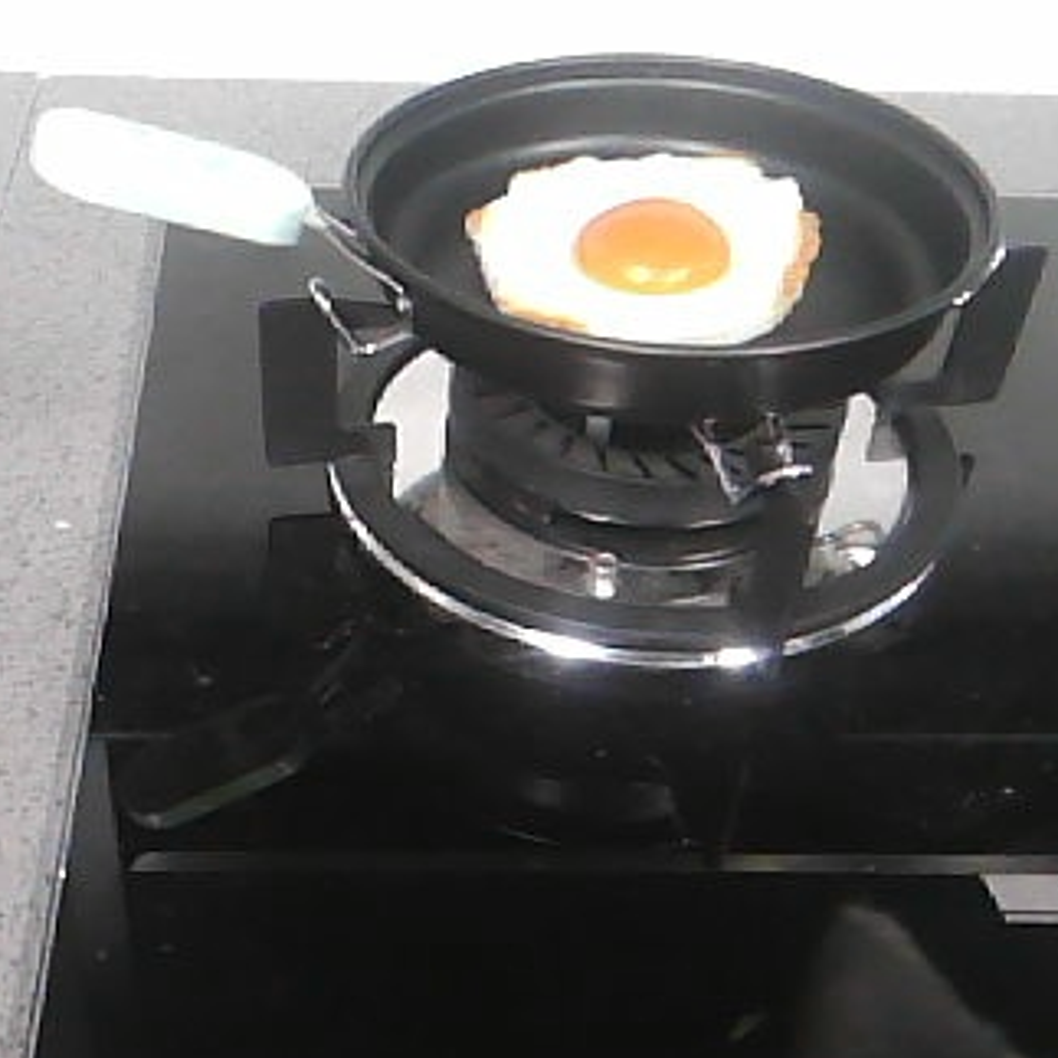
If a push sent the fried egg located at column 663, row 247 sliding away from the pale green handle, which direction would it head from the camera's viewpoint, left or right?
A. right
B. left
A.
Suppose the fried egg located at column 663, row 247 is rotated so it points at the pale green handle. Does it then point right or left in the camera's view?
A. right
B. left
B.
